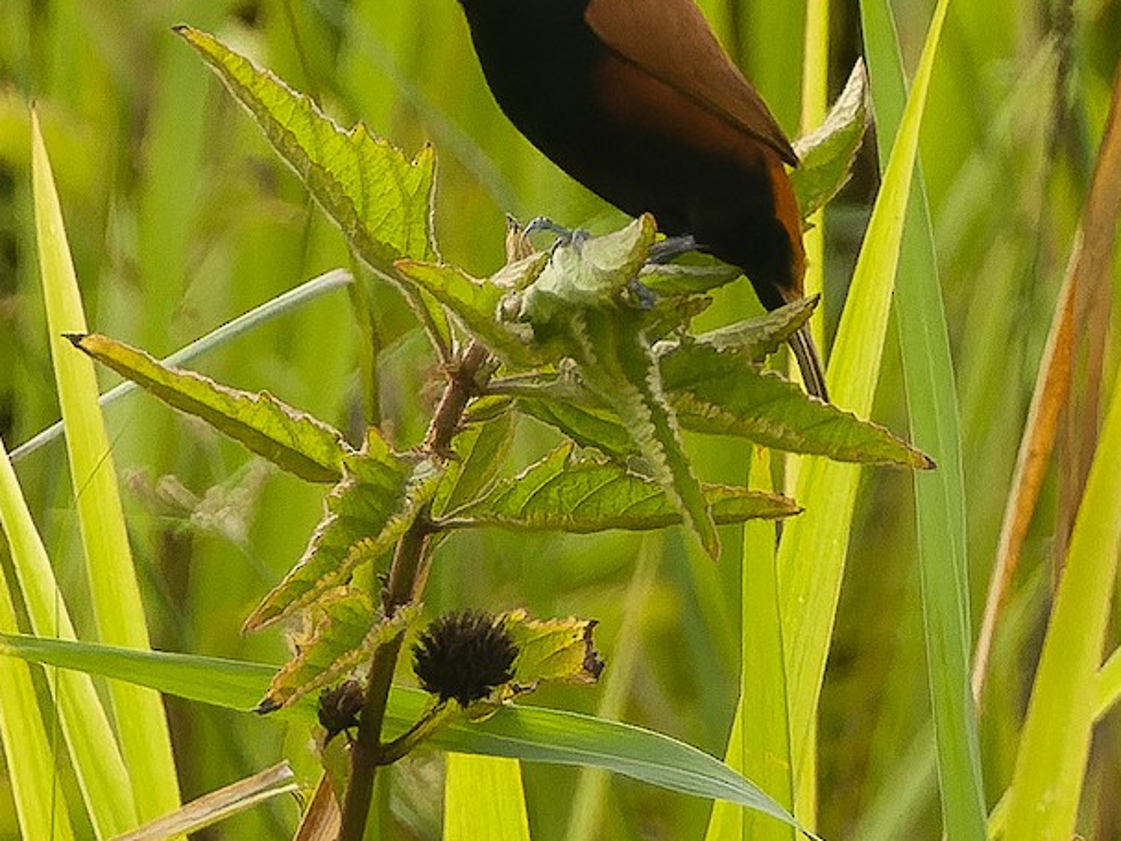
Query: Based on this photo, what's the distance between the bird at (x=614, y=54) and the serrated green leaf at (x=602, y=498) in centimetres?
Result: 13.8
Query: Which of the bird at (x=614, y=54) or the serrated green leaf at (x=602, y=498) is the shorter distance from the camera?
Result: serrated green leaf
